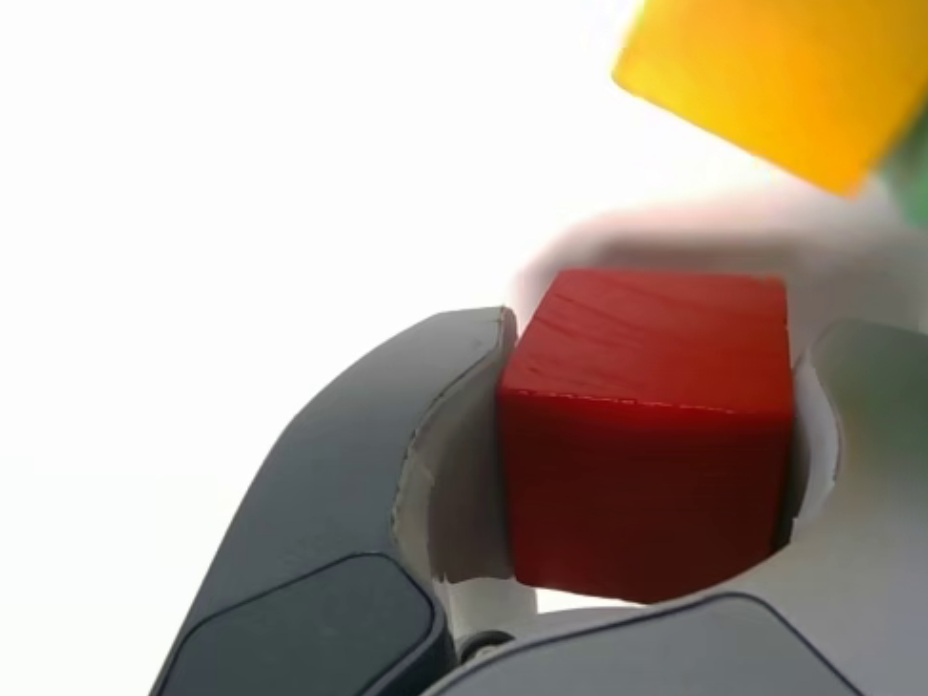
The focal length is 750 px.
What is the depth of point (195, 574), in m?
0.257
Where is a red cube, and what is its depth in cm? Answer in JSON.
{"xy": [646, 388], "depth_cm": 10.1}
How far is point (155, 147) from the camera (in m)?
0.175
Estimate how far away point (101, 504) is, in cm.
25.0
